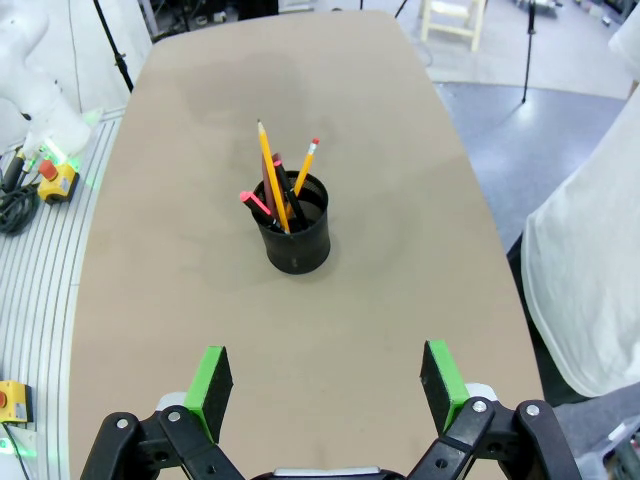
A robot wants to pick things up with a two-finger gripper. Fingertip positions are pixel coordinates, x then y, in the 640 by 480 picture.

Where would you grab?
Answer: [[249, 169], [327, 162]]

